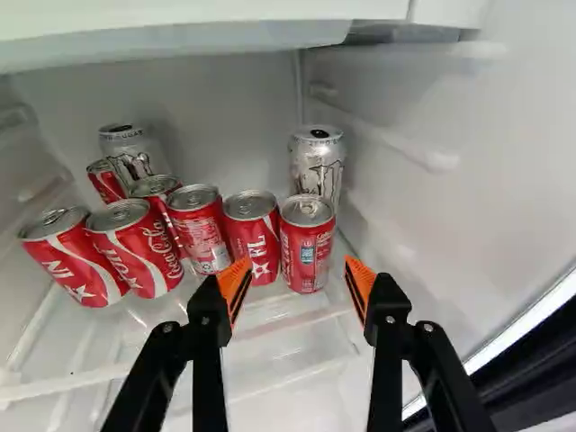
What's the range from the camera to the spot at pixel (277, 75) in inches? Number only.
13.1

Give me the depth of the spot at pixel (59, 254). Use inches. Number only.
7.4

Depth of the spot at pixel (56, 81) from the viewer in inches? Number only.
10.3

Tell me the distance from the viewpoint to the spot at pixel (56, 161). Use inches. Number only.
11.5

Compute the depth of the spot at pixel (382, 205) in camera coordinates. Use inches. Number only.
8.6

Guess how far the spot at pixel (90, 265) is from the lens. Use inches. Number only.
8.2

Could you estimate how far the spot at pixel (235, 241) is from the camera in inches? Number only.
8.6

